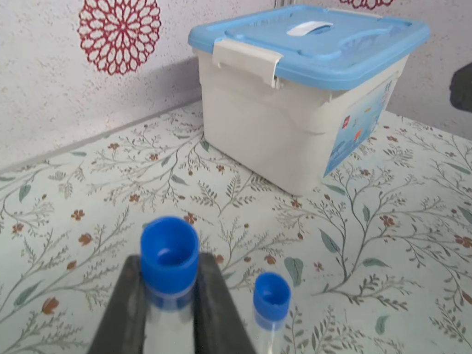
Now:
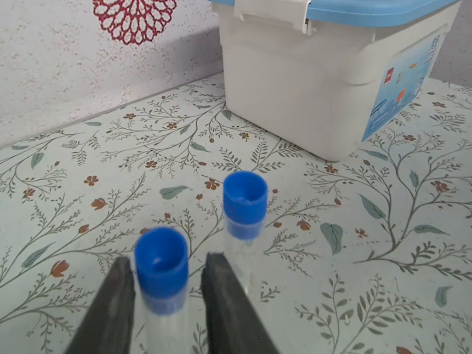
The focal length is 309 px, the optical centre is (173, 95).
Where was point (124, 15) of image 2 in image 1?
[109, 48]
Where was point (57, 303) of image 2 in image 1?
[49, 340]
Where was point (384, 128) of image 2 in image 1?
[344, 162]
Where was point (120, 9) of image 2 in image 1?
[105, 42]
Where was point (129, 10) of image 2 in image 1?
[114, 43]
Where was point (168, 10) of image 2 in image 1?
[151, 42]
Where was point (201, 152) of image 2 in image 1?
[181, 185]
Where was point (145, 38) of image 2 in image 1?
[128, 68]
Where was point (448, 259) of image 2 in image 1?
[388, 290]
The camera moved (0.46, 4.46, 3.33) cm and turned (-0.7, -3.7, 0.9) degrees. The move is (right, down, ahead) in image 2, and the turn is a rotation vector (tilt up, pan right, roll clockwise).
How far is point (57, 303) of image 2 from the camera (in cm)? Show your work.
Match in image 1: (49, 340)
Lens distortion: small, but non-square pixels can throw off triangulation
Estimated depth ≈ 24.5 cm
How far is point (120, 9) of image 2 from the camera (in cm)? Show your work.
Match in image 1: (105, 42)
Lens distortion: small, but non-square pixels can throw off triangulation
Estimated depth ≈ 52.9 cm
